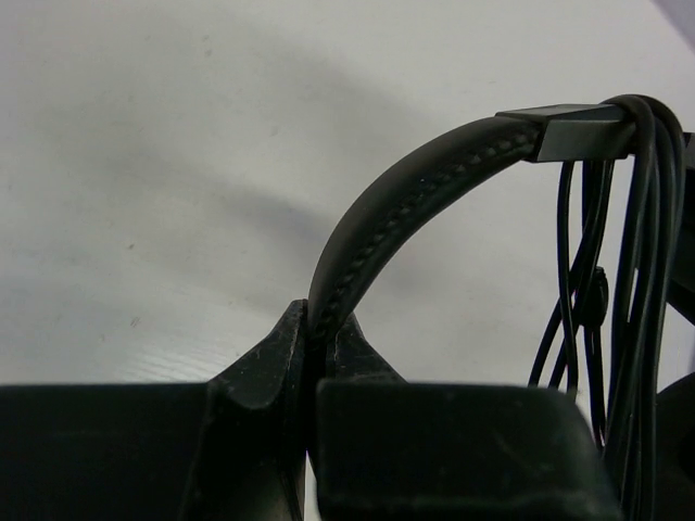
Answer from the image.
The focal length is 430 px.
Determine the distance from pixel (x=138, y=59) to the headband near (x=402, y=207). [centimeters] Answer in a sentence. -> I'd say 21.9 centimeters.
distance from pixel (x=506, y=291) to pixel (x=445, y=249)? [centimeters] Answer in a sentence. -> It's about 8.0 centimeters.
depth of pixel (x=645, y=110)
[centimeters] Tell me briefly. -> About 9.9 centimeters.
